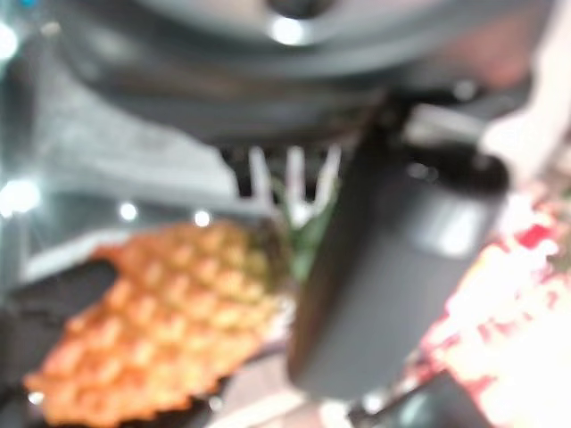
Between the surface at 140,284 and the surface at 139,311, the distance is 1.2 centimetres.
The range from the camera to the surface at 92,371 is 11.3 centimetres.
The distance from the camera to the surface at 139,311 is 11.8 centimetres.
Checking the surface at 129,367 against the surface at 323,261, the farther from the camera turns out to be the surface at 129,367.
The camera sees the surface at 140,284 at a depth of 12.3 centimetres.
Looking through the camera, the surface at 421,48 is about 3.8 centimetres away.
